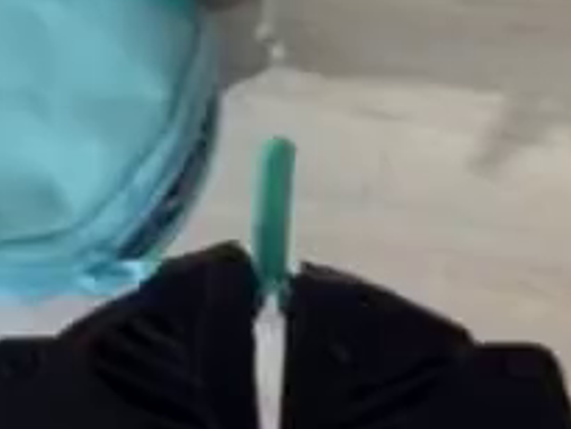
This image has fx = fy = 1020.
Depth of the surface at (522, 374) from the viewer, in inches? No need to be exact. 6 inches.
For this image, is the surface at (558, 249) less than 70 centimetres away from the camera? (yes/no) Yes.
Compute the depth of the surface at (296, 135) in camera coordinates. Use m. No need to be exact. 0.30 metres.
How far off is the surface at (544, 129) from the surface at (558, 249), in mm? 44 millimetres.
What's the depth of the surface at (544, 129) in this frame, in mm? 285 millimetres.
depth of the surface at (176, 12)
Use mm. 242 millimetres.
